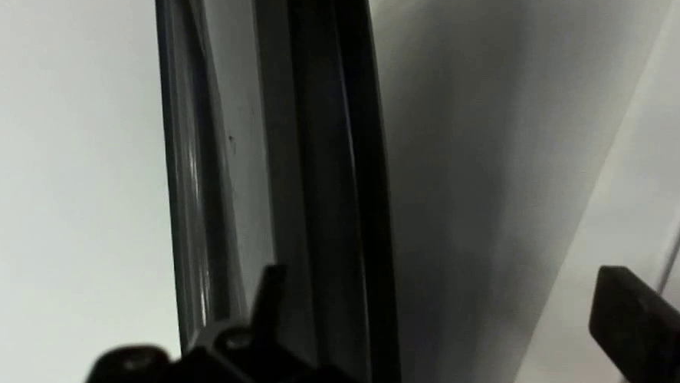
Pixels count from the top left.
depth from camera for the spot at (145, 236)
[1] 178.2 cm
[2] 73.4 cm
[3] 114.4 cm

[2]

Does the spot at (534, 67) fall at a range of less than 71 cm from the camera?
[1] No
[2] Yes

[2]

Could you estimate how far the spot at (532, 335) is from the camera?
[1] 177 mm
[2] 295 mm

[2]

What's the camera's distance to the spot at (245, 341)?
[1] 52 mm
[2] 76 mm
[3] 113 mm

[3]

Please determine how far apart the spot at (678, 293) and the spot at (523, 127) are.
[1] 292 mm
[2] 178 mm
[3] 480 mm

[2]

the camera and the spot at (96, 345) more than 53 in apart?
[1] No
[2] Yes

[1]

